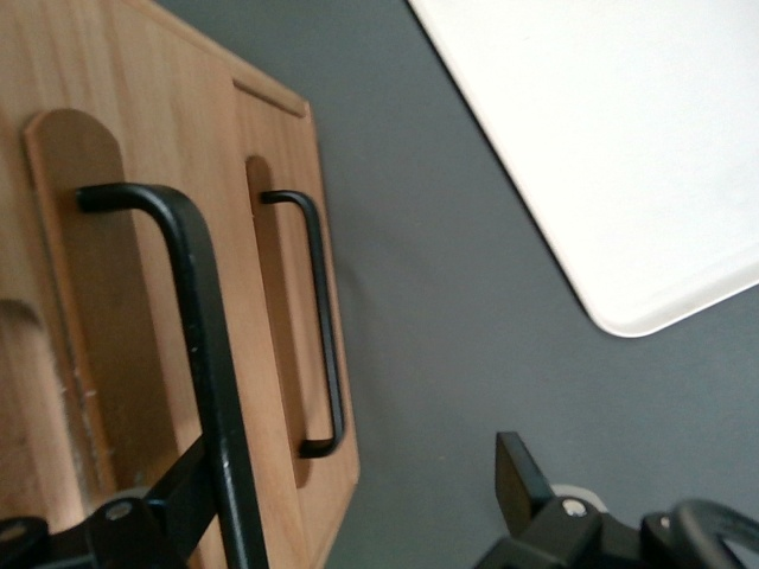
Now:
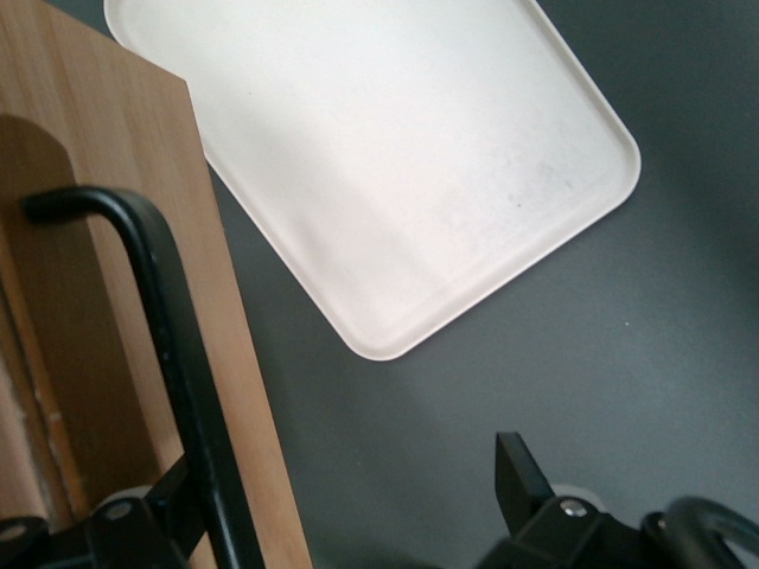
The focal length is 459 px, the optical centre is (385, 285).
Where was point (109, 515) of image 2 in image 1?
on the gripper
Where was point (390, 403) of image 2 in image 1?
[620, 384]
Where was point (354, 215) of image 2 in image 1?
[620, 182]
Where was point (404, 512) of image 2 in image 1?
[613, 498]
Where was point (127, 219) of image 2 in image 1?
moved
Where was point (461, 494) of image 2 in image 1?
[681, 486]
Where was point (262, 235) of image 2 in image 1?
[511, 194]
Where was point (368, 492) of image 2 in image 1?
[576, 473]
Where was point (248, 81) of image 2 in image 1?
[526, 27]
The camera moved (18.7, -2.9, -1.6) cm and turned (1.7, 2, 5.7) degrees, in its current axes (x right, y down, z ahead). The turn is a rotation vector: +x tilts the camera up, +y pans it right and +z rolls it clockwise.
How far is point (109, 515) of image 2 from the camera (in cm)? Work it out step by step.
In image 1: it moves with the camera, so can't triangulate
Estimated depth ≈ 9.5 cm
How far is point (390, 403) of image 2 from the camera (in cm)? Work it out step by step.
In image 1: (620, 384)
Lens distortion: small
Corrected for the turn = (620, 384) rotated by (-1.7, -2, -5.7) degrees = (611, 374)
Parallax in x = 611 - 390 = 221 px
Pixels from centre = 611 - 385 = 226 px
Depth = (focal length * move right - pixels from centre * move ahead) / parallax = (459 * 18.7 - 226 * (-1.6)) / 221 = (8583.3 - (-361.6)) / 221 = 8944.9 / 221 = 40.5 cm
